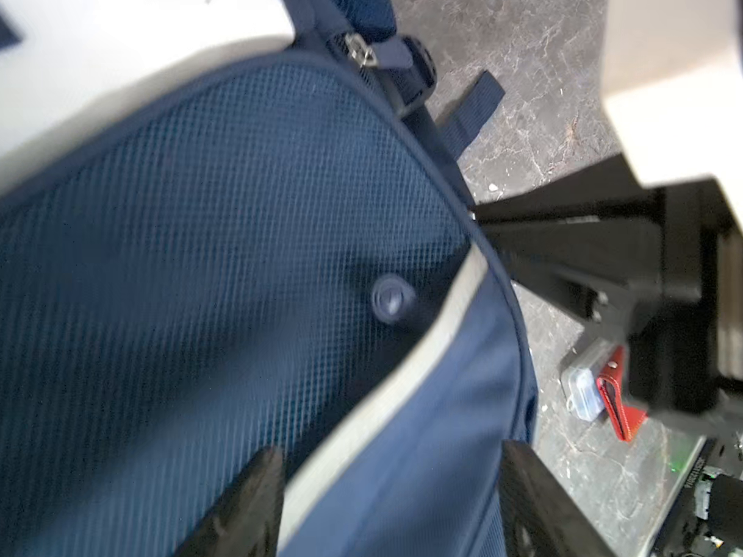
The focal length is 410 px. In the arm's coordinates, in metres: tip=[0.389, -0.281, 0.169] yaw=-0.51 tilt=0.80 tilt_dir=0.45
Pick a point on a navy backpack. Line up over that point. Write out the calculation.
Navy backpack: at (233, 284)
Where the gripper would land: (345, 448)
Error right in the picture ~ -0.032 m
Error up in the picture ~ 0.043 m
Picture right, in the arm's axes = (cos(yaw), sin(yaw)) = (cos(-0.51), sin(-0.51)) = (0.873, -0.488)
Picture up, in the arm's axes = (-sin(yaw), cos(yaw)) = (0.488, 0.873)
Move = error right * picture right + error up * picture up = -0.032 * (0.873, -0.488) + 0.043 * (0.488, 0.873) = (-0.007, 0.053) m
Goal = tip + move = (0.389, -0.281) + (-0.007, 0.053) = (0.382, -0.228) m
Distance to move = sqrt((-0.007)**2 + 0.053**2) = 0.053 m
Lined up before moving (within 0.02 m)? 0.053 >= 0.02, so no
